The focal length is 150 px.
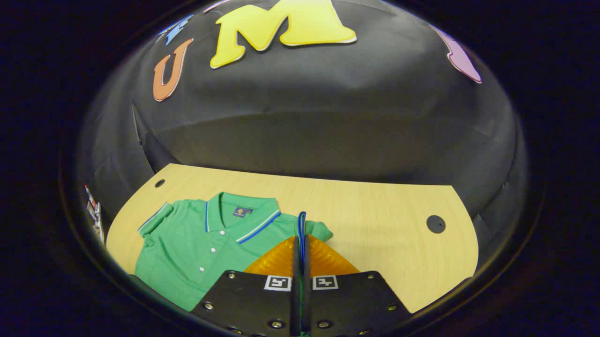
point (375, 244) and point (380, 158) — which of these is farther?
point (380, 158)

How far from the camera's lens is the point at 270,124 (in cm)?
29.9

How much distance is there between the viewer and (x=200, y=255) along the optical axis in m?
0.176

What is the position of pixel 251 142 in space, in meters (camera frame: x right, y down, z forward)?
(-0.121, -0.082, 0.343)

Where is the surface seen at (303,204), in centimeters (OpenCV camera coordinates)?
(0.5, 7.3, 29.0)

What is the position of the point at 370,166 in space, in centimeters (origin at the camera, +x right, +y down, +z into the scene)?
(15.8, -1.4, 31.5)

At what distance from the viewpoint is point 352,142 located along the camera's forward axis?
11.30 inches

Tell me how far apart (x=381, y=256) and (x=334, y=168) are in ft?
0.787

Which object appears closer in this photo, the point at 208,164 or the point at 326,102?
the point at 326,102

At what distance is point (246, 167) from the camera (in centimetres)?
40.8

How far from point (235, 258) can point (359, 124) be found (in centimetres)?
34.0

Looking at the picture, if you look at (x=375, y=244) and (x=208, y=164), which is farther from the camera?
(x=208, y=164)

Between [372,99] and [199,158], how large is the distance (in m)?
0.534

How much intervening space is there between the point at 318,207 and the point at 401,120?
0.252 meters

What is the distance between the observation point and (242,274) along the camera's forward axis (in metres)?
0.060

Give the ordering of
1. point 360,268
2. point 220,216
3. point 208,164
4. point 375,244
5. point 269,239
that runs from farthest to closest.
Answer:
1. point 208,164
2. point 220,216
3. point 269,239
4. point 375,244
5. point 360,268

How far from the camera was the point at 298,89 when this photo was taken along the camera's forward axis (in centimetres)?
23.7

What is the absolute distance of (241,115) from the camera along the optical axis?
0.972 feet

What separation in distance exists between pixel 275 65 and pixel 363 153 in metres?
0.272

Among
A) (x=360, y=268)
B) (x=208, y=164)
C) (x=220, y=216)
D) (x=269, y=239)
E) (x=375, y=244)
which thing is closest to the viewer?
(x=360, y=268)

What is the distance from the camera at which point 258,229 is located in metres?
0.233

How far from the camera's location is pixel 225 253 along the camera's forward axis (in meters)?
0.183

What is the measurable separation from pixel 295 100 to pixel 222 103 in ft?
0.597
